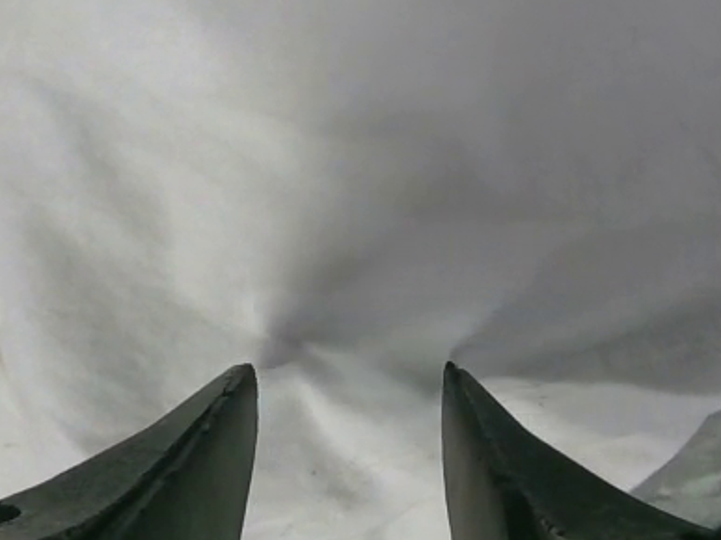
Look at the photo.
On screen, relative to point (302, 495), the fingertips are higher.
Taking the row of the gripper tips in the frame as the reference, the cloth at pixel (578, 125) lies above it.
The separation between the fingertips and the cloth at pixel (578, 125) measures 6.7 cm.
